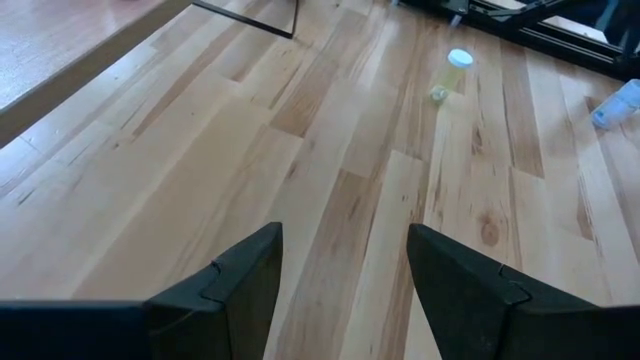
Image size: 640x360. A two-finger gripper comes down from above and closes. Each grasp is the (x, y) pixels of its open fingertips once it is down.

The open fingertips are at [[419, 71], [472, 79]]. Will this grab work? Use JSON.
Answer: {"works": true}

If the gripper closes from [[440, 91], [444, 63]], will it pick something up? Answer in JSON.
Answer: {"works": true}

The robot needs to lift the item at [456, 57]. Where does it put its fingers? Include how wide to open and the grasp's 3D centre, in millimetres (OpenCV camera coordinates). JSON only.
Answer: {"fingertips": [[430, 69], [466, 88]], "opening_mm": 46, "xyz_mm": [148, -122, 378]}

